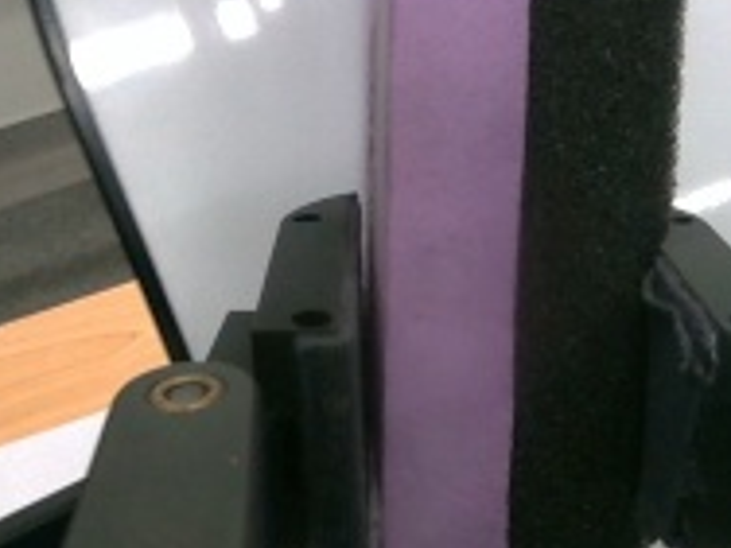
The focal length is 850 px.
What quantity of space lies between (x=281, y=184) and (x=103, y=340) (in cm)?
31.8

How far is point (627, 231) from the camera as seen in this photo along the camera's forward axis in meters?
0.092

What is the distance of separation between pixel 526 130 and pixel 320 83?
4.5 cm

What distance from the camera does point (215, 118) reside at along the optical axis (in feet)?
0.412

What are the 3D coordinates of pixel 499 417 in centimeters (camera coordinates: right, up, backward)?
(1.5, -1.6, -9.4)

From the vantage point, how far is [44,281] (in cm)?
133.0

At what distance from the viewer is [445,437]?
9.4 centimetres

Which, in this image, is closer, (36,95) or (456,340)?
(456,340)

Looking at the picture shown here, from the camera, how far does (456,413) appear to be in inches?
3.68

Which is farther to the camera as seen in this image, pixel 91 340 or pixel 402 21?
pixel 91 340

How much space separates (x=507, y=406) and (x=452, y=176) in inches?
1.03

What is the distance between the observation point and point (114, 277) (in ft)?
4.324

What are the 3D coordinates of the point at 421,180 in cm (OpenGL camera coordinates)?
(0.6, 1.0, -9.1)

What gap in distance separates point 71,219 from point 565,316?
1417 mm

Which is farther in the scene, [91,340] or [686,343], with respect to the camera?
[91,340]

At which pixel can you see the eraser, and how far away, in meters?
(522, 270), 0.092 meters

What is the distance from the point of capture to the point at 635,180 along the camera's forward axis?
0.091 meters

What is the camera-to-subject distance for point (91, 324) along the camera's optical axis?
428 millimetres
